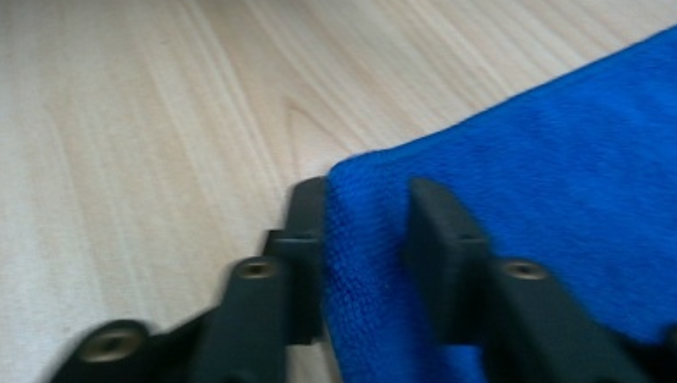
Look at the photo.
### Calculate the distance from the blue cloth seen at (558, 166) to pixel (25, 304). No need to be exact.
16 cm

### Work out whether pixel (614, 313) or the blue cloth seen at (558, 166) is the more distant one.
the blue cloth seen at (558, 166)

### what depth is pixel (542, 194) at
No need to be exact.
It's roughly 10 cm from the lens.

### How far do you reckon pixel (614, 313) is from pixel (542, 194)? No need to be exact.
They're about 3 cm apart.

